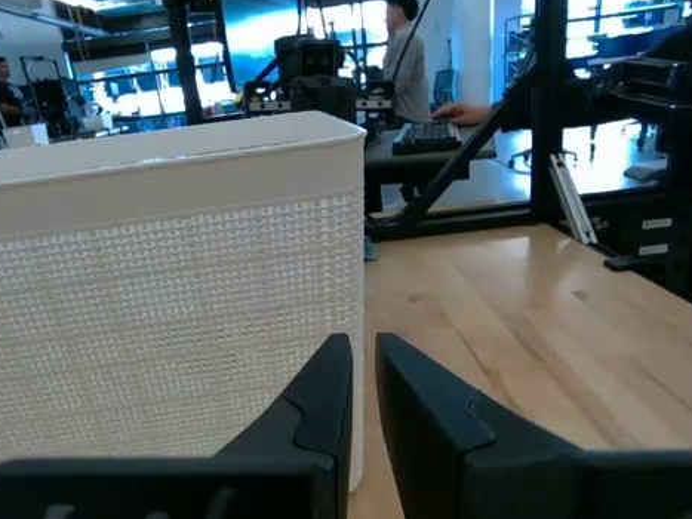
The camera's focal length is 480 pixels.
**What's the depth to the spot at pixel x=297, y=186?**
20.2 centimetres

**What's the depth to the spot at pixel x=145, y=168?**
18.9 centimetres

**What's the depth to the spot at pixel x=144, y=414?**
23.8 centimetres

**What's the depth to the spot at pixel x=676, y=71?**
71.3 centimetres

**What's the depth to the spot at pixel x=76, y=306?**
20.9 centimetres

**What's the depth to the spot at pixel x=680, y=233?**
77.7 centimetres

